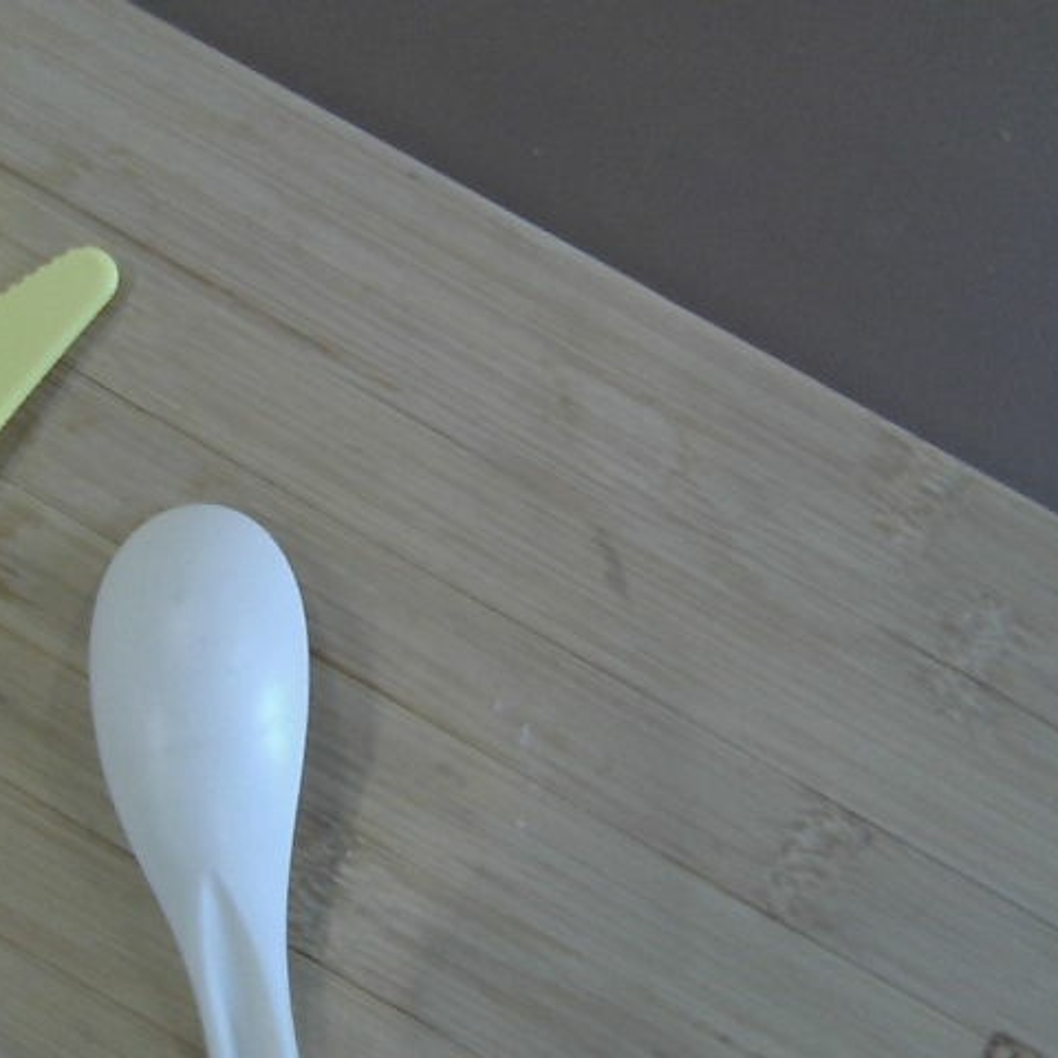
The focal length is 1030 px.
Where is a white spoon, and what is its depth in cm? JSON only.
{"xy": [197, 660], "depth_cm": 16.8}
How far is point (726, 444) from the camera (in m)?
0.189
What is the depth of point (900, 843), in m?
0.183
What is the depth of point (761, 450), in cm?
18.9
